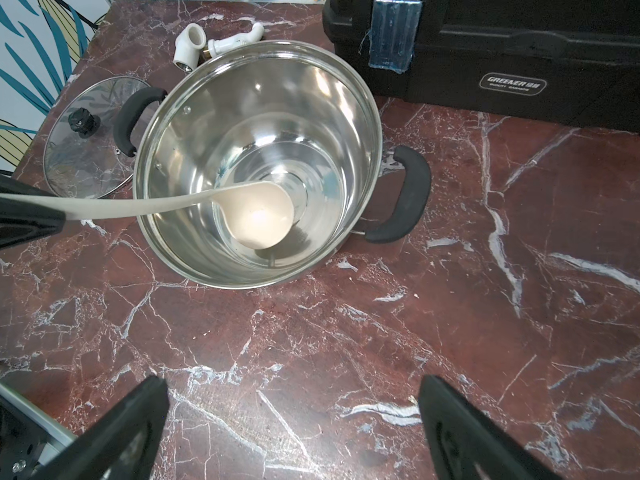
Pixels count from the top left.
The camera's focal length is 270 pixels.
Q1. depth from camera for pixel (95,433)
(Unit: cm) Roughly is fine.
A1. 6

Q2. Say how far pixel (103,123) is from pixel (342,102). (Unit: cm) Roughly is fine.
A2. 46

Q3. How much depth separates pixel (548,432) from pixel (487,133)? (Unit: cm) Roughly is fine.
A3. 8

